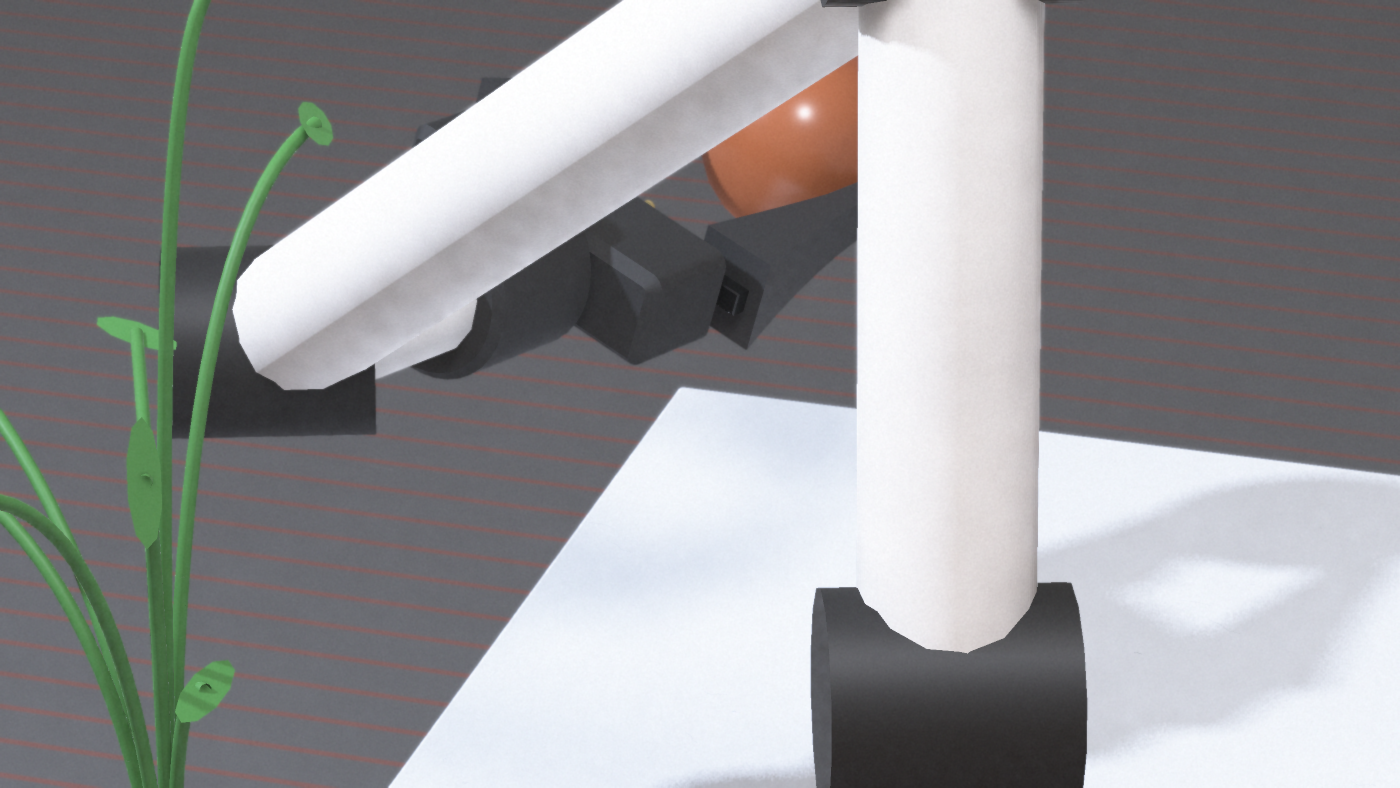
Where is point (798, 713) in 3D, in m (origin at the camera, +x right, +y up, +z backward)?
(0.034, -0.109, -1.639)

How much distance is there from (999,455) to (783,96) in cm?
12.0

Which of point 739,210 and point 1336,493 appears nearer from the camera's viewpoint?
point 739,210

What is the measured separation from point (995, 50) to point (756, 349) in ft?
8.22

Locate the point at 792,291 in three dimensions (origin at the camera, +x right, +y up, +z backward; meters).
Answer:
(0.031, 0.034, -1.603)

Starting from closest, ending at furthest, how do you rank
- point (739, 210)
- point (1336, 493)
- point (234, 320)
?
point (234, 320) < point (739, 210) < point (1336, 493)

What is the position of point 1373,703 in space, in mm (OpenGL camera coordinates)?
(231, -106, -1649)

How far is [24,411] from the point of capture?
3570 mm

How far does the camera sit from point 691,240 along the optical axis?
1.56 metres

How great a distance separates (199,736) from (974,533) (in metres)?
1.94

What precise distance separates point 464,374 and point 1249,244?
2.41 meters

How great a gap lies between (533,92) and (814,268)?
12.44 inches

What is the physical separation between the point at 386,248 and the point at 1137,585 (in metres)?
0.44

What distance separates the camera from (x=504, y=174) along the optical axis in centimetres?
132.8

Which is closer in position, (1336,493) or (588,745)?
(588,745)

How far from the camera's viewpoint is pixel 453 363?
1534mm

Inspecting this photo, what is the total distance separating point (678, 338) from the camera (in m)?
1.56

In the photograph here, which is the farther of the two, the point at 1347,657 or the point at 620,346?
the point at 1347,657

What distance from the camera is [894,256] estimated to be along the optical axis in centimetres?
119.6

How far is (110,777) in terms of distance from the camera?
305.2cm

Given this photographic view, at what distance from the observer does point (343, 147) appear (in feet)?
13.37

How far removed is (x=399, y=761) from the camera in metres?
3.08

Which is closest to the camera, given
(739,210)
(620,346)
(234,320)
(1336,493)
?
(234,320)
